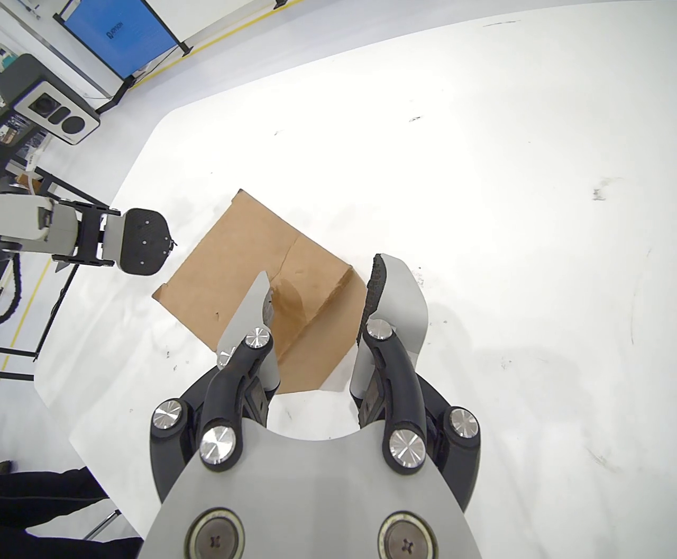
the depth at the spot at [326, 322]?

131 millimeters.

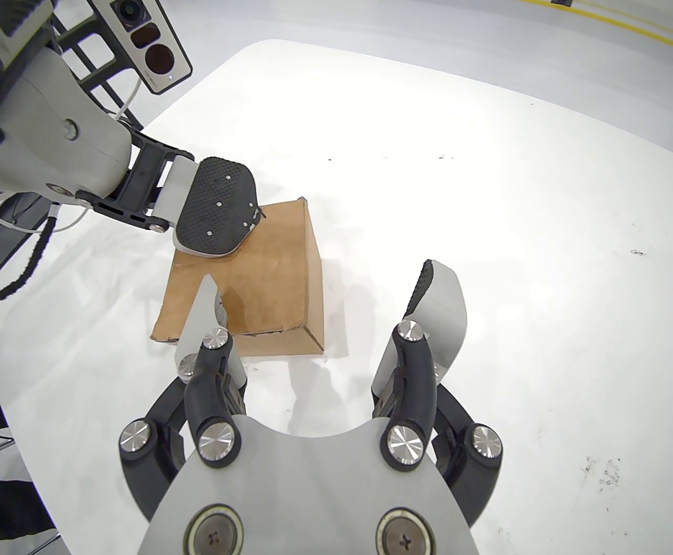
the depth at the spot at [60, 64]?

89 millimeters.

